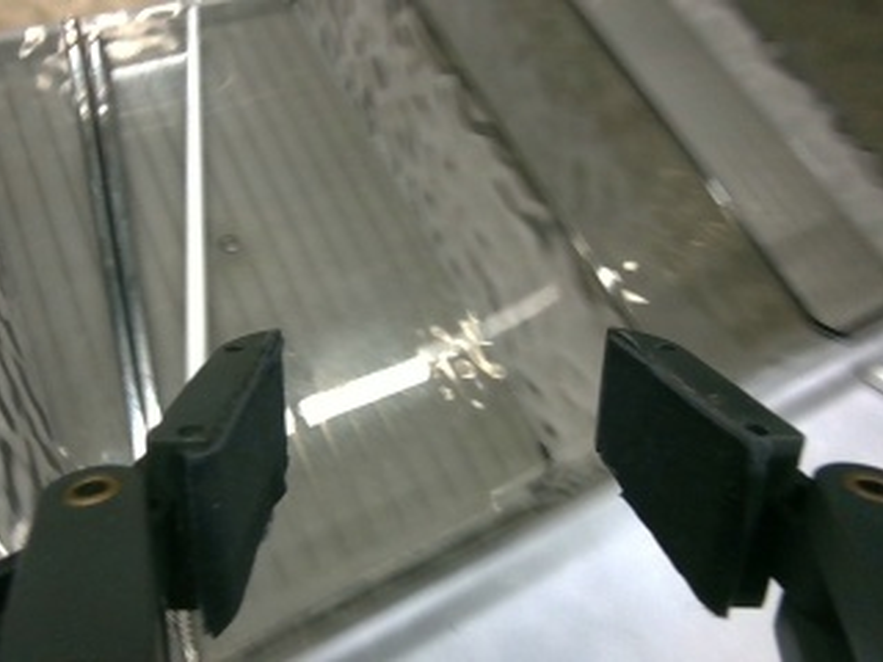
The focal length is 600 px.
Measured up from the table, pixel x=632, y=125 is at sixty-five millimetres.
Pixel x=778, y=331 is sixty-six millimetres above the table.
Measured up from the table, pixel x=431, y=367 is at zero millimetres.
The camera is two hundred two millimetres above the table.
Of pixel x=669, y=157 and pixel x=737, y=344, pixel x=737, y=344 is lower.
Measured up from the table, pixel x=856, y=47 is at forty-eight millimetres.
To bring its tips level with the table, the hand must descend ninety-eight millimetres.
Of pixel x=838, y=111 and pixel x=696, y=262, pixel x=696, y=262 is higher.
